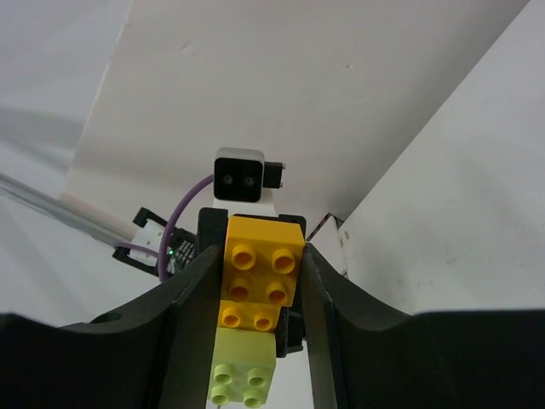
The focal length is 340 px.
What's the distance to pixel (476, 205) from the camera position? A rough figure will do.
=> 0.41 metres
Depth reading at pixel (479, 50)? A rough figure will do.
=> 0.61 metres
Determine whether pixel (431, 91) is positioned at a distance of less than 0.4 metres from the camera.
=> No
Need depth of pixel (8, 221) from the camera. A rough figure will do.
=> 0.85 metres
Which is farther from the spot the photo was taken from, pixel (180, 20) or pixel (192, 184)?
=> Pixel (192, 184)
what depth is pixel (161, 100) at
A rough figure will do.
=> 0.64 metres
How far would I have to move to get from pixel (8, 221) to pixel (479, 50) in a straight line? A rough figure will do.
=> 1.13 metres
